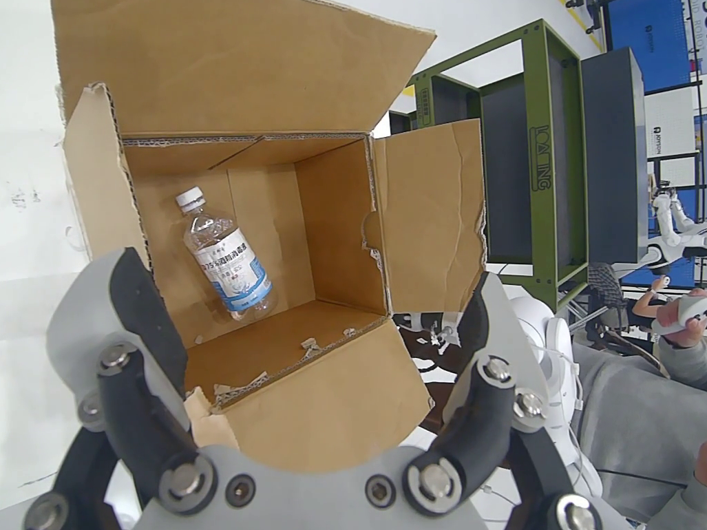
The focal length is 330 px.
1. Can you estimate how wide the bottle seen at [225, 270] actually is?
I'd estimate 0.056 m.
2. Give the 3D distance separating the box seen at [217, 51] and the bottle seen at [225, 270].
About 0.198 m apart.
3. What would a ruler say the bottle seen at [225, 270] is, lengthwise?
0.142 m, roughly.
